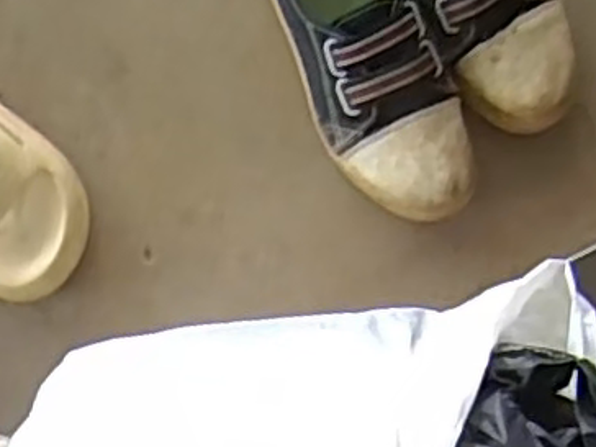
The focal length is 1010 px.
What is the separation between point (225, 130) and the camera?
0.714 m

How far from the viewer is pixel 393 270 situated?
69.6 cm

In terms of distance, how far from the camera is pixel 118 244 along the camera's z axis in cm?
71.0

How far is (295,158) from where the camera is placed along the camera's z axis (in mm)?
717

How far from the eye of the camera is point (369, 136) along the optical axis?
673 mm

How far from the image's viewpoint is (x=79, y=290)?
71.0 cm

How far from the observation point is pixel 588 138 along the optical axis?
706mm

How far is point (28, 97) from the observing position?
723mm

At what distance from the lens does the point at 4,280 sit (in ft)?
2.245

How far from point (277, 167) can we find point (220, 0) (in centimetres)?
12.9

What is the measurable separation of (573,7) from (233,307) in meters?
0.326

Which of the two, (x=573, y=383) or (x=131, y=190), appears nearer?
(x=573, y=383)

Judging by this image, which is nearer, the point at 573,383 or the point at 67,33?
the point at 573,383

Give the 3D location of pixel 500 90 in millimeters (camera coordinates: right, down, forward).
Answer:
(136, -89, 682)

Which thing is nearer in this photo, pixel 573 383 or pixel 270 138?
pixel 573 383

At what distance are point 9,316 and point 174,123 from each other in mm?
178

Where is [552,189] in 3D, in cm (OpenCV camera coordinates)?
(17.8, -2.4, 71.1)

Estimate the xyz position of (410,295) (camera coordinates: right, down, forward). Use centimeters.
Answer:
(7.7, 4.9, 69.2)

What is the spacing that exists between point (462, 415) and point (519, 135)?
0.330m

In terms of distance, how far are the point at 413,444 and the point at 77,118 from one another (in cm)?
40.3

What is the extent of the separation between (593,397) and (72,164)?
419 mm
